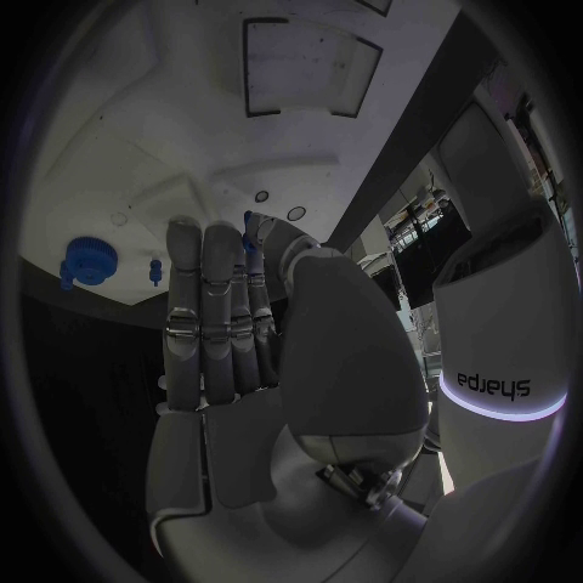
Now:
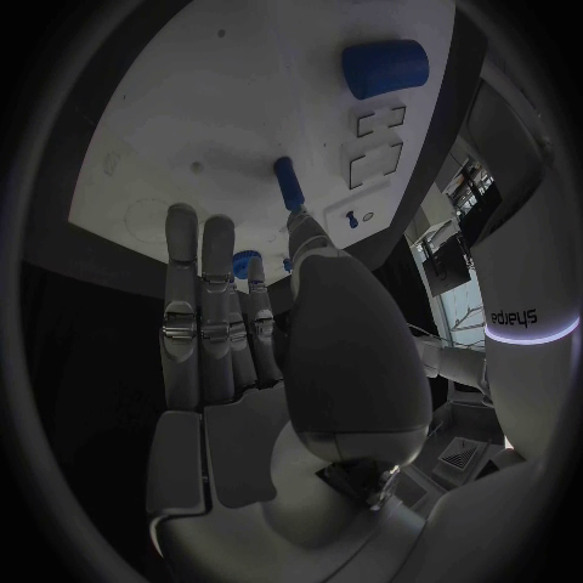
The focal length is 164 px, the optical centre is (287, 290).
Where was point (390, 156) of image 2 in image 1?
[353, 71]
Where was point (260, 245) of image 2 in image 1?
[106, 231]
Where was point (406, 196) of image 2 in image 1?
[357, 200]
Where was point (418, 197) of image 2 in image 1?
[371, 209]
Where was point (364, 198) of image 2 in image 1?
[291, 172]
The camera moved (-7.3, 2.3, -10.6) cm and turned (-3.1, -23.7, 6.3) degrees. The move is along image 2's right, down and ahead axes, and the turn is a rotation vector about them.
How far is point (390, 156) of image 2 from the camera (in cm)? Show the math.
Match in image 1: (353, 71)
Lens distortion: too large to triangulate
Depth by eye ≈ 13.5 cm
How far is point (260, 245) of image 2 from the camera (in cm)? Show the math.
Match in image 1: (106, 231)
Lens distortion: too large to triangulate
Depth by eye ≈ 24.8 cm
